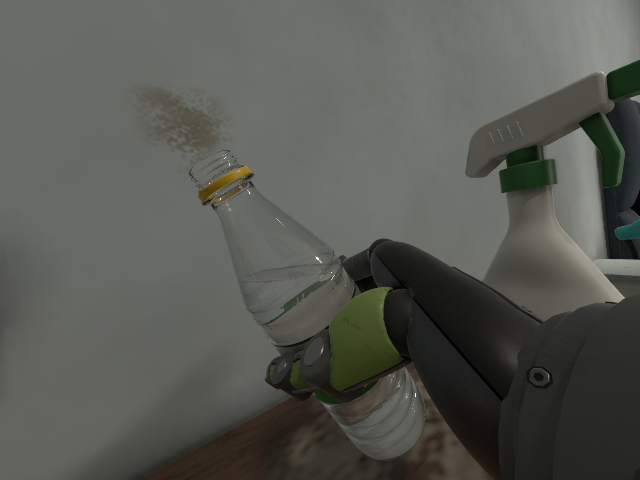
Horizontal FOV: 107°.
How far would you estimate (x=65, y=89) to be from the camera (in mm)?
213

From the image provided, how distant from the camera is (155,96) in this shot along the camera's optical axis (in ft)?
0.81

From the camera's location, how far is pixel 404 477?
185 mm

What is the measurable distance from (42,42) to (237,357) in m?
0.35

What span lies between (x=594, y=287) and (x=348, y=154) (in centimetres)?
30.4

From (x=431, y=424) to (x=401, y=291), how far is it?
22.4cm

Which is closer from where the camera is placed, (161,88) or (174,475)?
(174,475)

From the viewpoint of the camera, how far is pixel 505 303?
2.71 inches

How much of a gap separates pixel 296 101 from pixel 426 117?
0.29 m

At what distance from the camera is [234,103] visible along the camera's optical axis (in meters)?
0.29

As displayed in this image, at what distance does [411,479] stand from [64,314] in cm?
32.0

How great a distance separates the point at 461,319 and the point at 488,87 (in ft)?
2.58

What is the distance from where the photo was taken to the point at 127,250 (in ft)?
0.76

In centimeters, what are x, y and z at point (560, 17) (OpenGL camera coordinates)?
(93.0, 86.0, -91.3)

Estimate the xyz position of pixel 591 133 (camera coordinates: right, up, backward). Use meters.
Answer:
(0.170, 0.067, -0.148)

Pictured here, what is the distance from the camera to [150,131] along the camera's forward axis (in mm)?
243

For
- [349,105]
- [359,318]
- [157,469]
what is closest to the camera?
[359,318]

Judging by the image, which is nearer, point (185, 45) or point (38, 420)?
point (38, 420)

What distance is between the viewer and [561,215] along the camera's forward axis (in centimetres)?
84.1

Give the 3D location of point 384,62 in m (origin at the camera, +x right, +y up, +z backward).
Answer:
(0.114, 0.315, -0.419)

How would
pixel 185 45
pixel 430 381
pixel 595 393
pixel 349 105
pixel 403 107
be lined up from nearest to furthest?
pixel 595 393
pixel 430 381
pixel 185 45
pixel 349 105
pixel 403 107

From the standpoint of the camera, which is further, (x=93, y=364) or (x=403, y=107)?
(x=403, y=107)

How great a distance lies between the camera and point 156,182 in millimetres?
244
